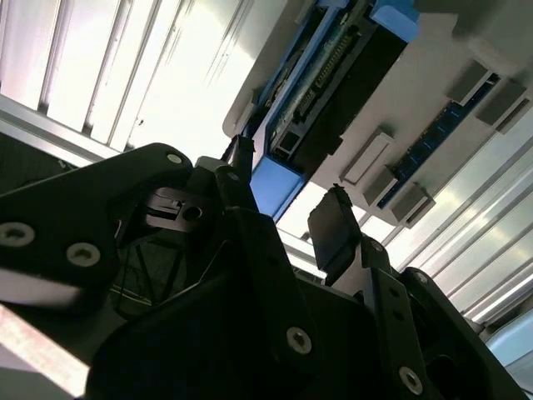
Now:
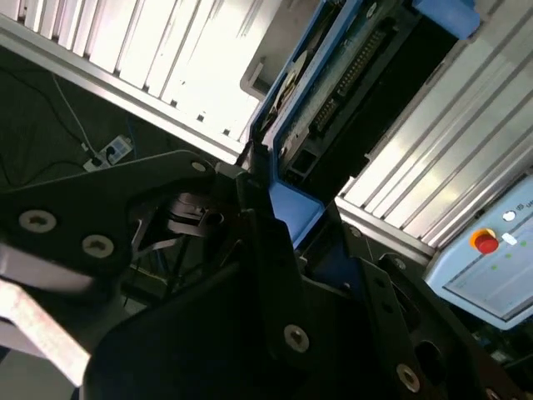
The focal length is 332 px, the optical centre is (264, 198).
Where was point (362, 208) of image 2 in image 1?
hidden
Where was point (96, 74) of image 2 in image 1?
[12, 112]
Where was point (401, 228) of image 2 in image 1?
hidden
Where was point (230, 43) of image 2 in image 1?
[206, 68]
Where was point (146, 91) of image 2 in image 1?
[87, 134]
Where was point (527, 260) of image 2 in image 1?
out of view
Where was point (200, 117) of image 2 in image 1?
hidden
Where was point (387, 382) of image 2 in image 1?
on the gripper
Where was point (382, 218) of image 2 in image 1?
hidden
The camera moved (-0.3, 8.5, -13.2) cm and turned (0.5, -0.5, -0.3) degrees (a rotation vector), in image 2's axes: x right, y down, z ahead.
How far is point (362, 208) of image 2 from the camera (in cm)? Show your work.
Same point in image 1: hidden, so can't triangulate
Depth ≈ 51.9 cm
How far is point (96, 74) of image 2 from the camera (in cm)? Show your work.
Same point in image 1: (12, 112)
Lens distortion: small
With the camera's turn undone = (12, 112) rotated by (-0.5, 0.5, 0.3) degrees = (18, 114)
Shift in x = 18 − 96 = -78 px
Pixels from centre = 18 − 264 = -246 px
Depth = (focal length × move right − pixels from centre × move ahead) / shift = (332 × (-0.3) − (-246) × (-13.2)) / (-78) = (-99.6 − 3247.2) / (-78) = -3346.8 / (-78) = 42.9 cm
